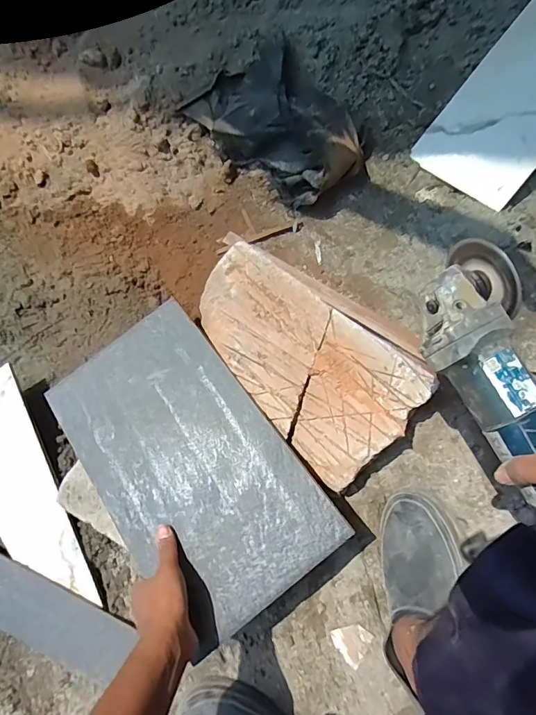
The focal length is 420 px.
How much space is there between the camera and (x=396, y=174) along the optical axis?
0.68 m

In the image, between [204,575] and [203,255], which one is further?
[203,255]

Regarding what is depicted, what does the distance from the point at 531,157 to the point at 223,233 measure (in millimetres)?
473

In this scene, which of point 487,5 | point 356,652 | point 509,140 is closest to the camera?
point 356,652

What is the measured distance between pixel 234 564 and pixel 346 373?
0.885 ft

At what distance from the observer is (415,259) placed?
0.64 meters

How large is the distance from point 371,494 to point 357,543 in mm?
70

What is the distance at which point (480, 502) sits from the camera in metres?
0.57

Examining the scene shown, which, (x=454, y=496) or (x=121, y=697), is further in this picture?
(x=454, y=496)

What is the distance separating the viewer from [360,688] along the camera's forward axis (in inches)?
21.52

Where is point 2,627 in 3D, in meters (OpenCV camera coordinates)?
(-0.376, 0.382, 0.601)

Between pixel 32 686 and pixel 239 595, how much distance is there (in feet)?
1.27

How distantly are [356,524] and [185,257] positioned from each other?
19.50 inches

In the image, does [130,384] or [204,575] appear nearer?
[204,575]

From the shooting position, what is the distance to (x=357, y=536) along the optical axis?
0.59 meters

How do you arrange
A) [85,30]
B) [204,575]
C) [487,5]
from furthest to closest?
[85,30]
[487,5]
[204,575]

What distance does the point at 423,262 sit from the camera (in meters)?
0.64

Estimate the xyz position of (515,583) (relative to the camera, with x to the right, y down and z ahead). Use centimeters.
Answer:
(11.6, 10.6, 19.8)

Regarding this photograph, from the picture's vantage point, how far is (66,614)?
1.968 ft

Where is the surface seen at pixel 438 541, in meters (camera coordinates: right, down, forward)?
(0.217, 0.234, 0.539)

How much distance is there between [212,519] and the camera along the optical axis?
1.669 ft

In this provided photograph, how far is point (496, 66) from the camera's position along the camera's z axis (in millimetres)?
637

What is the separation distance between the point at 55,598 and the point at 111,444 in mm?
248
